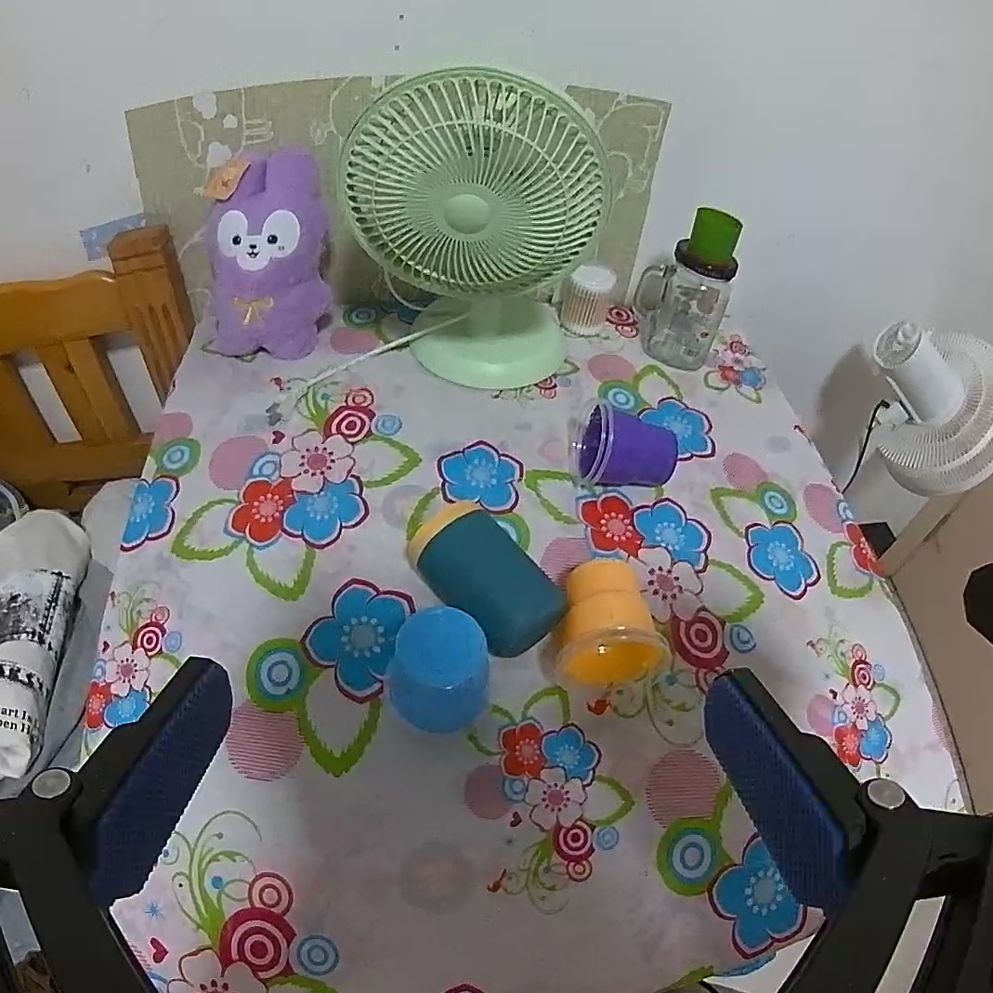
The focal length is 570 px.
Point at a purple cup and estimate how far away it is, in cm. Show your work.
Position in the image: (616, 449)
Edge pixels: (624, 485), (625, 411)
Apparent size = √((625 - 624)² + (485 - 411)²) = 74 px
True size ≈ 6.3 cm
Depth = focal length × true size / apparent size = 570 × 6.3 / 74 = 48.5 cm
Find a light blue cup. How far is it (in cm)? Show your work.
Position in the image: (440, 658)
Edge pixels: (387, 669), (489, 669)
Apparent size = 489 - 387 = 102 px
True size ≈ 6.0 cm
Depth = focal length × true size / apparent size = 570 × 6.0 / 102 = 33.5 cm
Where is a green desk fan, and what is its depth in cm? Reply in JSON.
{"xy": [471, 176], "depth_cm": 36.8}
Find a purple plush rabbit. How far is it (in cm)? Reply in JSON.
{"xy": [270, 297], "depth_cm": 54.3}
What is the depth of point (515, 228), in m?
0.401
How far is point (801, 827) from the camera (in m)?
0.066
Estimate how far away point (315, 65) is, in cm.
43.9
